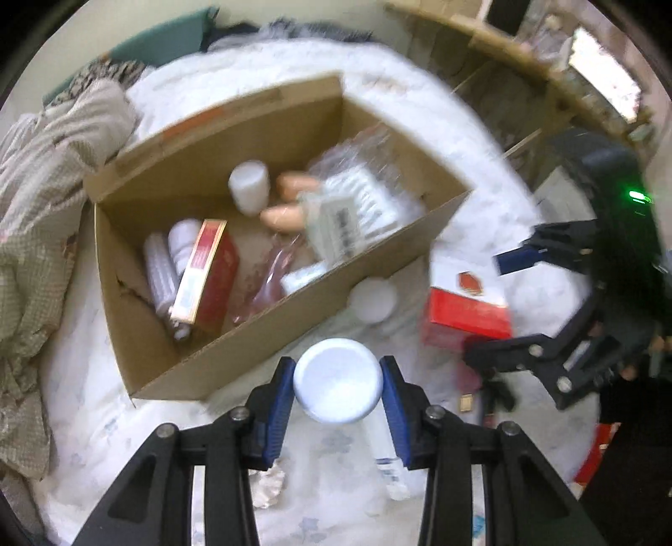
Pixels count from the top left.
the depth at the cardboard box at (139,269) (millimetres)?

Around 199 millimetres.

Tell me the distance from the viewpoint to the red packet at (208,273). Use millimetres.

It's roughly 179 millimetres from the lens.

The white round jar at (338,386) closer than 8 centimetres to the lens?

No

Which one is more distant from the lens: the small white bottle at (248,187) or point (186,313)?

The small white bottle at (248,187) is more distant.

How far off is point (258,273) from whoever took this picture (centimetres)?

Point (258,273) sits about 23.7 centimetres away.

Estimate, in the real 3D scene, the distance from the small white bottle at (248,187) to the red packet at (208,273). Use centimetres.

Straight line: 10.0 centimetres.

